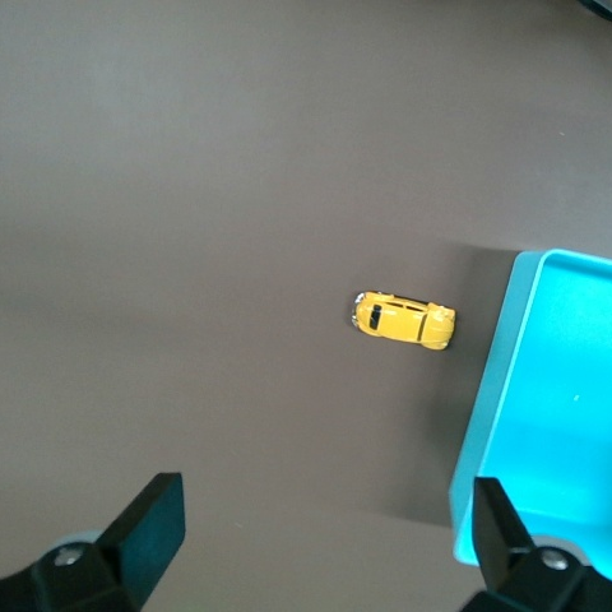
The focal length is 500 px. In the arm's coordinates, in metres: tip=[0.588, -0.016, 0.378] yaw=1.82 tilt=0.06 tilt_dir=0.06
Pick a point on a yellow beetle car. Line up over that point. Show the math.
Yellow beetle car: pixel (385, 315)
Where the gripper would land: (355, 301)
Gap right in the image ≈ 0.031 m
Gap up in the image ≈ -0.010 m
Image right, in the arm's axes = (cos(yaw), sin(yaw)) = (cos(1.82), sin(1.82)) = (-0.247, 0.969)
Image up, in the arm's axes = (-sin(yaw), cos(yaw)) = (-0.969, -0.247)
Move = gap right × image right + gap up × image up = 0.031 × (-0.247, 0.969) + (-0.010) × (-0.969, -0.247) = (0.002, 0.033) m
Goal = tip + move = (0.588, -0.016) + (0.002, 0.033) = (0.590, 0.017) m
Length of the move = √(0.002² + 0.033²) = 0.033 m
Lined up to begin with (within 0.02 m)? 0.033 ≥ 0.02, so no
